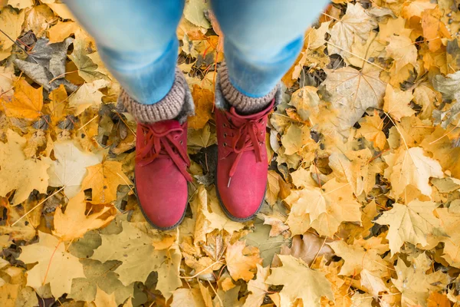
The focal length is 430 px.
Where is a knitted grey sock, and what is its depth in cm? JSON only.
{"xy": [161, 106], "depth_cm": 69.2}
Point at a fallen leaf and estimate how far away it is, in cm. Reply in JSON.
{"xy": [137, 256], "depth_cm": 79.3}
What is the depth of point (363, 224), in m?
0.894
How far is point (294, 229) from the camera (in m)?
0.862
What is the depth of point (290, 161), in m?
0.920
